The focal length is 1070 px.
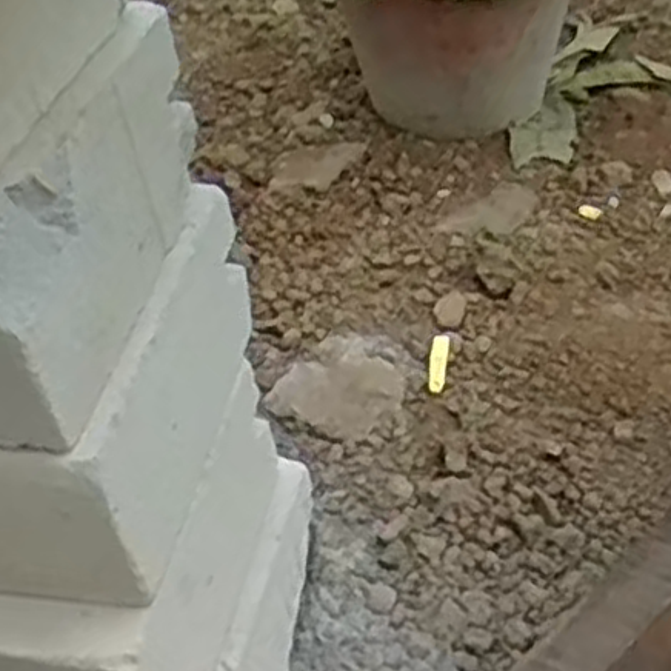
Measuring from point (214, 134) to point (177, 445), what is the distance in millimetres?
767

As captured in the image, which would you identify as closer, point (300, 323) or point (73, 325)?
point (73, 325)

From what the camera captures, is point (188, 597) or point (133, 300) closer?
point (133, 300)

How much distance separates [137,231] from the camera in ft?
1.596

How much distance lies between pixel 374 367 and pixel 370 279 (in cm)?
12.8

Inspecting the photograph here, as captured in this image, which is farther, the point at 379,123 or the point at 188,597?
the point at 379,123

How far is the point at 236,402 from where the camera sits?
0.601 meters

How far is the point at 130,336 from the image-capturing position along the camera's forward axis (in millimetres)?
486

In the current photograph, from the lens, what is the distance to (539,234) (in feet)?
3.261

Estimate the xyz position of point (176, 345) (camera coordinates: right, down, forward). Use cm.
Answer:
(-7.6, 0.5, 51.0)

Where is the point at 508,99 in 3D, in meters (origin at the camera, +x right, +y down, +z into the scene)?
(0.184, -0.251, 1.131)

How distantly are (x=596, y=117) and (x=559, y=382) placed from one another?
0.409 metres

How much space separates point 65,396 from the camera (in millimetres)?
429

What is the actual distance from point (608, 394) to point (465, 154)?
38.0 centimetres

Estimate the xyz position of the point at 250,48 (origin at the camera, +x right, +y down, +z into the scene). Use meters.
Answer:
(-0.112, -0.377, 1.399)

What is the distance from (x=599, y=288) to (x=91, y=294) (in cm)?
59.2

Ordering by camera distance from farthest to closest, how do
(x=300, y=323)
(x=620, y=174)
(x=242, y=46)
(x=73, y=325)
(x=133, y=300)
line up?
(x=242, y=46) > (x=620, y=174) > (x=300, y=323) > (x=133, y=300) > (x=73, y=325)

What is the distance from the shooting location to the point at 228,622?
587 mm

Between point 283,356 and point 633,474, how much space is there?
11.91 inches

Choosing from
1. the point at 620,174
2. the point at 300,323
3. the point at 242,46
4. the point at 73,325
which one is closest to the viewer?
the point at 73,325

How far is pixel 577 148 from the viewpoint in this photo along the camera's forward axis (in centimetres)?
112.3

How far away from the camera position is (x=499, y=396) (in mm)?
858

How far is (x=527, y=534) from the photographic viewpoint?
0.780 metres
